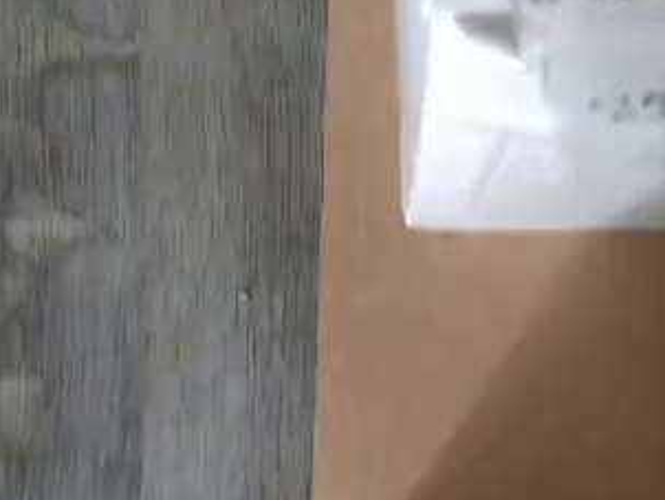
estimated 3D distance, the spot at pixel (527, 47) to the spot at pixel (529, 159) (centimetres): 6
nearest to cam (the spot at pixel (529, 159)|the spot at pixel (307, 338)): spot at pixel (529, 159)
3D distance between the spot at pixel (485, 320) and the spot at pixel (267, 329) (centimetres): 9
